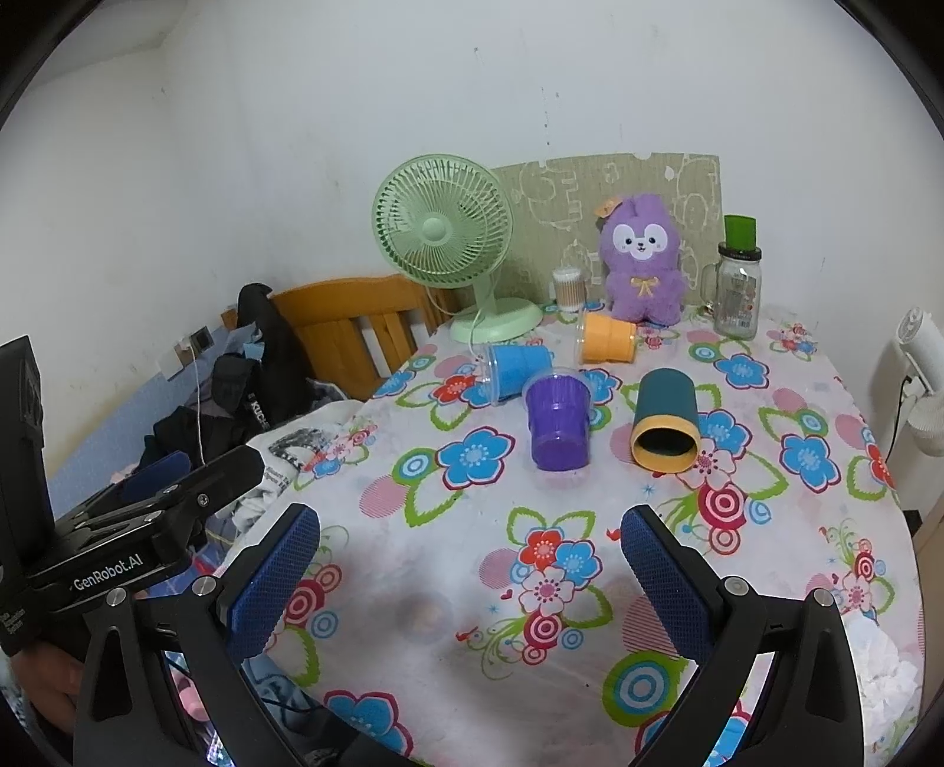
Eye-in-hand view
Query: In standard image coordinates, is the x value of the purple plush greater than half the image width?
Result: Yes
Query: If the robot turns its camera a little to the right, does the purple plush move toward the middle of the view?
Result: Yes
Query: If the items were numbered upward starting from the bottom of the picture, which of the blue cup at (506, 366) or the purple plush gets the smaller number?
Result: The blue cup
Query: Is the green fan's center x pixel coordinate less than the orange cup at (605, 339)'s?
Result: Yes
